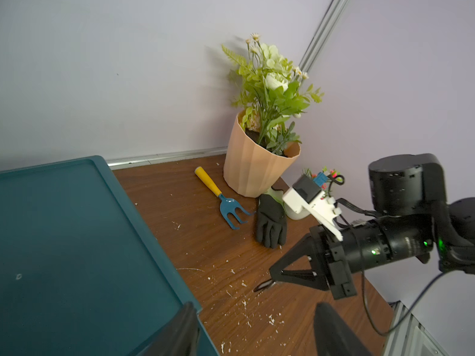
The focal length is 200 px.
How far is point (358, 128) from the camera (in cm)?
59.6
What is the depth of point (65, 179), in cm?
20.3
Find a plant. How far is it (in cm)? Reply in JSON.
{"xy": [271, 98], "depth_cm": 44.3}
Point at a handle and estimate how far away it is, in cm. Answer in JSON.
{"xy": [198, 171], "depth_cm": 56.9}
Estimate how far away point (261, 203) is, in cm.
60.8
